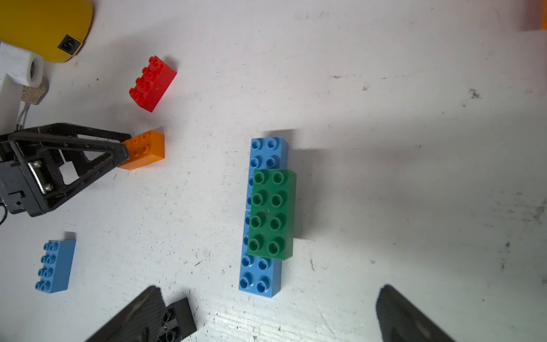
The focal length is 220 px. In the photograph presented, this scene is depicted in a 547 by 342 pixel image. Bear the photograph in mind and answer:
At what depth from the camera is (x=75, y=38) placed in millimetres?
409

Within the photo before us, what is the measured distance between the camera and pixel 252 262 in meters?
0.185

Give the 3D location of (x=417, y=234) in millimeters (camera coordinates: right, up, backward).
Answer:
(106, -44, -163)

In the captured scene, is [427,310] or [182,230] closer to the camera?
[427,310]

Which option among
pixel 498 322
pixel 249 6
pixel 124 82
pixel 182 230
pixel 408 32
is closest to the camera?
pixel 498 322

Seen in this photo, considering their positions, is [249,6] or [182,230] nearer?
[182,230]

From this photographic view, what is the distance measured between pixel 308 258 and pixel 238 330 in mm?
92

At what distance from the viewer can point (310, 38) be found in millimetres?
231

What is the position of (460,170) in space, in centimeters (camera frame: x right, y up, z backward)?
(13.6, 0.0, -16.1)

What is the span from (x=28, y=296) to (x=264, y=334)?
41.1cm

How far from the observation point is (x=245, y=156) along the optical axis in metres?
0.233

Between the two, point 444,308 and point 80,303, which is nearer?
point 444,308

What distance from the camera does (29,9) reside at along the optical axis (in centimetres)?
34.9

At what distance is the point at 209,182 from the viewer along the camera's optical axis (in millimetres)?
245

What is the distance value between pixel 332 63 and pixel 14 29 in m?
0.525

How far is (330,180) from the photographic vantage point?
19.4cm

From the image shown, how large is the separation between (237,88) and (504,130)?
235 mm

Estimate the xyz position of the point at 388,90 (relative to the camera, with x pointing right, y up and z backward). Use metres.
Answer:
(0.099, 0.065, -0.191)

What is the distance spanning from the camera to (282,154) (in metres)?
0.199

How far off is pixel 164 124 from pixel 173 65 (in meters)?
0.082

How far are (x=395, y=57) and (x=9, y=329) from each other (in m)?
0.637

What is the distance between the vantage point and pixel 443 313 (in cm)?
14.9

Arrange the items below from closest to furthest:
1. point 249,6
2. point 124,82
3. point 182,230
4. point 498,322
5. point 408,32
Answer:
point 498,322 → point 408,32 → point 182,230 → point 249,6 → point 124,82
